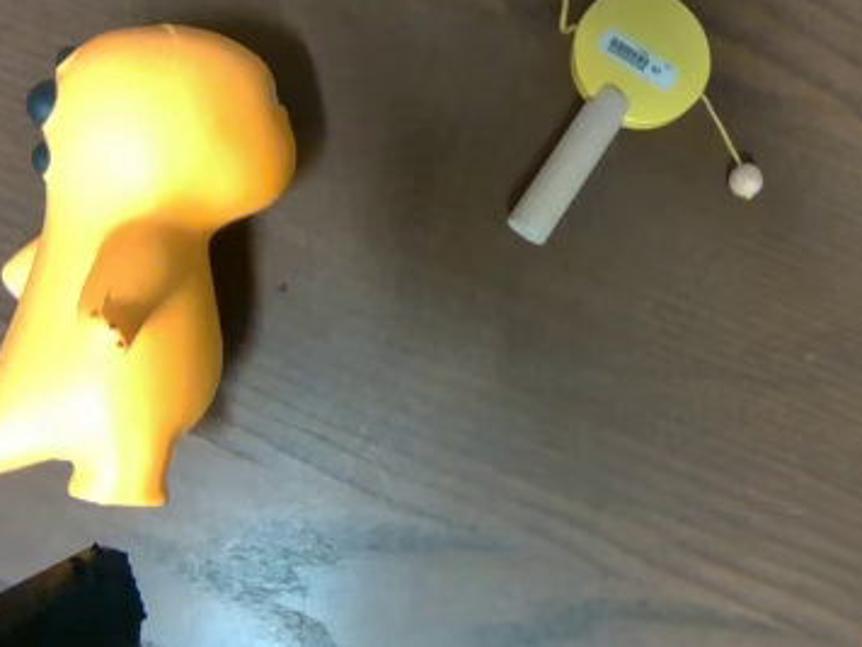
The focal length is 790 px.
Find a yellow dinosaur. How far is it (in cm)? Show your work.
Position in the image: (165, 153)
Endpoints: (21, 466), (217, 37)
Size in the image = sqrt((217 - 21)^2 + (466 - 37)^2) = 472 px
Real size ≈ 13.1 cm
Distance from the camera = focal length * real size / size in the image = 790 * 13.1 / 472 = 21.9 cm
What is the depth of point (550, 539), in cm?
28.0
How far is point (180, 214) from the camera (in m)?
0.219
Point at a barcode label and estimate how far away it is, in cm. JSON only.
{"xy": [618, 44], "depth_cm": 27.5}
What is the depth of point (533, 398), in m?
0.281
